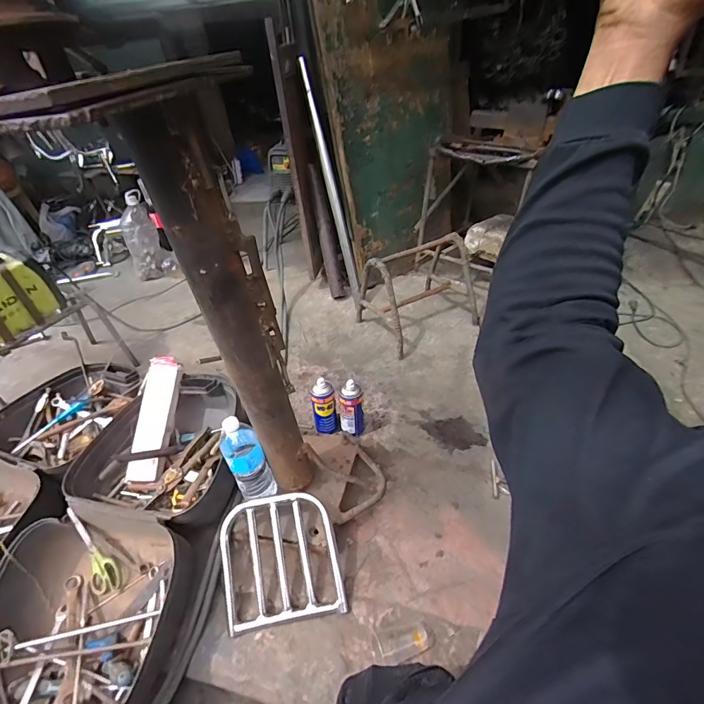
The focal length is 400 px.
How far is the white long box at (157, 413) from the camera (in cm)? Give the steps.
Edge pixels: (168, 356), (142, 484)
Physical size ~ 35.7 cm
Size in pixels = sqrt((168 - 142)**2 + (484 - 356)**2) = 131 px
Distance = focal length * physical size / size in pixels = 400 * 35.7 / 131 = 109.0 cm
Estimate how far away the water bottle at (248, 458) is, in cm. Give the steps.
Edge pixels: (226, 417), (262, 497)
Physical size ~ 19.4 cm
Size in pixels = sqrt((262 - 226)**2 + (497 - 417)**2) = 88 px
Distance = focal length * physical size / size in pixels = 400 * 19.4 / 88 = 88.2 cm
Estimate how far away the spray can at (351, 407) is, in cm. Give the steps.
Edge pixels: (349, 379), (353, 437)
Physical size ~ 16.1 cm
Size in pixels = sqrt((353 - 349)**2 + (437 - 379)**2) = 58 px
Distance = focal length * physical size / size in pixels = 400 * 16.1 / 58 = 111.0 cm
